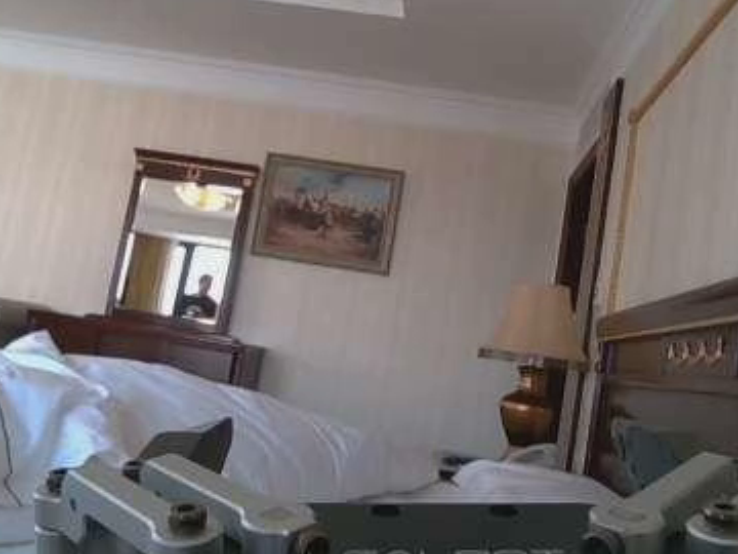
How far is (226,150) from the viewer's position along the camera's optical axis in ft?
15.293

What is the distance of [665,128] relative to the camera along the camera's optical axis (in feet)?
8.163

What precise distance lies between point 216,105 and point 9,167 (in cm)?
128.1

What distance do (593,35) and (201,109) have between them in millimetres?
2300

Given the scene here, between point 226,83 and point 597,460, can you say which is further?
point 226,83

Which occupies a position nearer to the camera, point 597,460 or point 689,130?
point 689,130

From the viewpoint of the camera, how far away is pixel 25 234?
469.6cm

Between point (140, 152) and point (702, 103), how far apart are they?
10.895ft

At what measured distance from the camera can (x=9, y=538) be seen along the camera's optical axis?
3.833 feet

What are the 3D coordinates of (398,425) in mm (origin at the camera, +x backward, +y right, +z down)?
(-4397, 164, 805)

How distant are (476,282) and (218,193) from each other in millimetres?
1546

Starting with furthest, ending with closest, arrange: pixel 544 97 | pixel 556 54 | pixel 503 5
1. pixel 544 97
2. pixel 556 54
3. pixel 503 5

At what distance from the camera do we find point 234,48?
4.446m

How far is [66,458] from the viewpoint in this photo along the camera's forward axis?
4.078ft

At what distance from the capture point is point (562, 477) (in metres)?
2.211

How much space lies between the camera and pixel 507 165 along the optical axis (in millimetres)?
4525

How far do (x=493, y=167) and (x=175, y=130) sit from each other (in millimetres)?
1859

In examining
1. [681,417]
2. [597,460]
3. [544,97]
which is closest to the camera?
[681,417]

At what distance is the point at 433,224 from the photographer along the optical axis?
4.524 metres

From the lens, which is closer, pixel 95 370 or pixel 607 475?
pixel 95 370

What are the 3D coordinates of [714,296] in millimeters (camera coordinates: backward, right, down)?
(-1628, 708, 39)

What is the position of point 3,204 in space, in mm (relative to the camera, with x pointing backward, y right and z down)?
(-4727, -2143, -430)

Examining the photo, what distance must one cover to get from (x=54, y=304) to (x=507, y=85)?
283.4 cm
